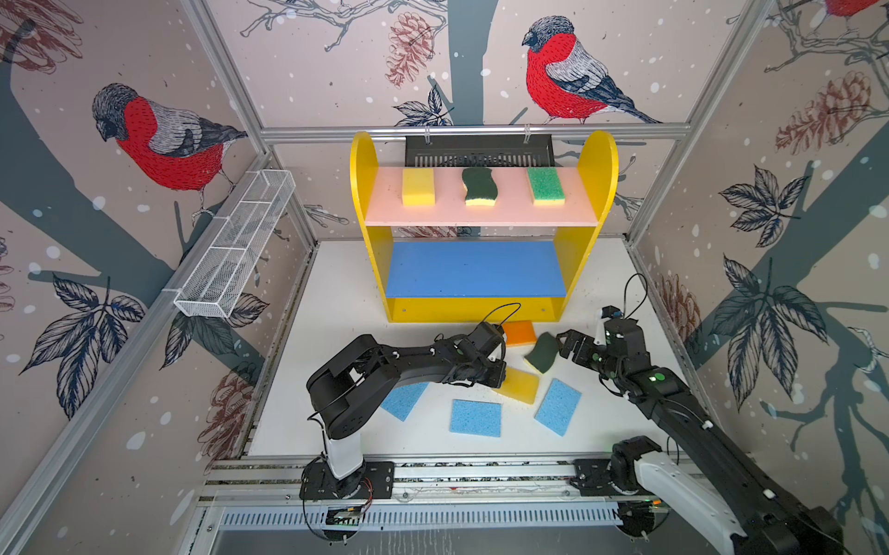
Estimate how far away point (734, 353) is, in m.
0.81
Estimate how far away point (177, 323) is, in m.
0.69
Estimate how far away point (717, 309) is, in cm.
86.4
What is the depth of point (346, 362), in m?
0.50
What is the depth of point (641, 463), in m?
0.62
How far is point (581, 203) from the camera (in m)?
0.74
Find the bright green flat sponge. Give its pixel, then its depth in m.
(545, 183), 0.752 m
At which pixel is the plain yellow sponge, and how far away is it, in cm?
(418, 186), 73.5 cm
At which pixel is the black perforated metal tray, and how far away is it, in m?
(496, 151), 1.086 m
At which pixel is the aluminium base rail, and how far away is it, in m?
(223, 478), 0.768 m
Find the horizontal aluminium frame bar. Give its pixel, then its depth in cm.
(265, 130), 93.5 cm
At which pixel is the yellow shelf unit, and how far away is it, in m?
(416, 281), 0.932 m
